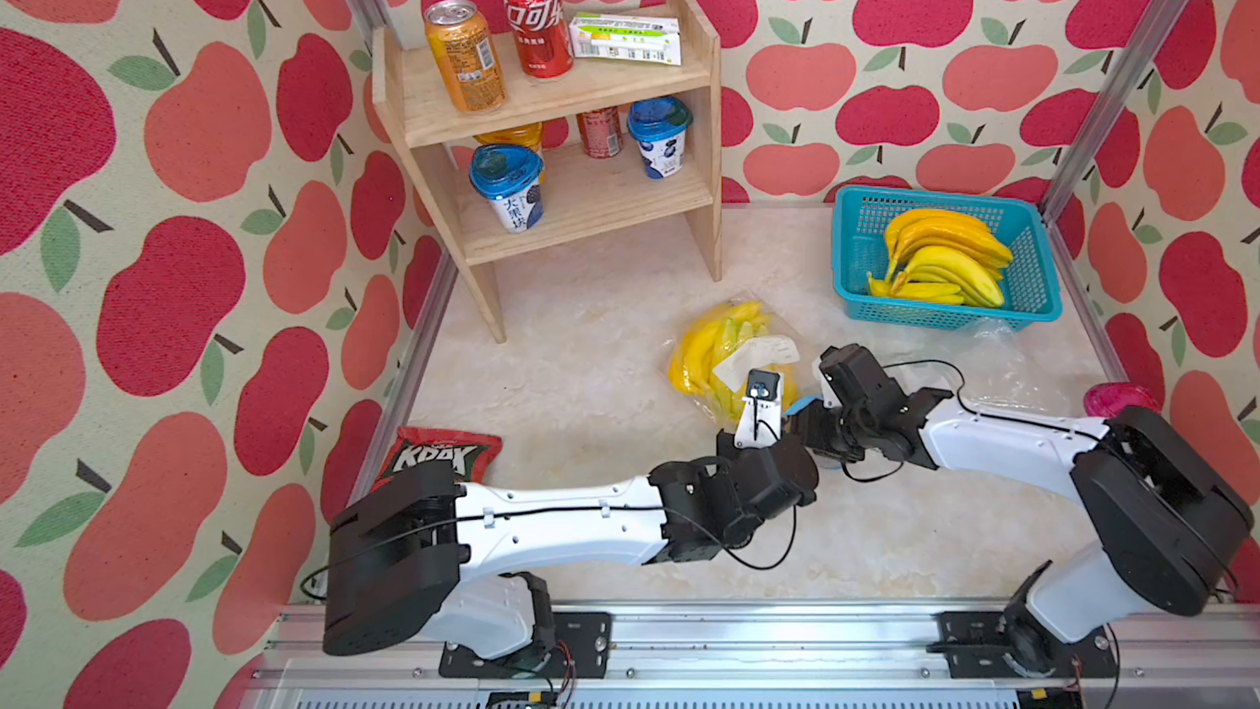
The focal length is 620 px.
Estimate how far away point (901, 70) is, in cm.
105.7
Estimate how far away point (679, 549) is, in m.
0.56
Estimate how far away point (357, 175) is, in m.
0.92
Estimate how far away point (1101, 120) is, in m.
1.08
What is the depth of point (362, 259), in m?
0.94
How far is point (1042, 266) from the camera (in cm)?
100.9
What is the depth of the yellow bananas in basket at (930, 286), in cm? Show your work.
Edges: (867, 286), (993, 286)
Physical size ~ 20.0 cm
Apparent size = 993 - 867 = 126 px
Distance from the camera = focal length * physical size / apparent size = 620 * 20.0 / 126 = 98.4 cm
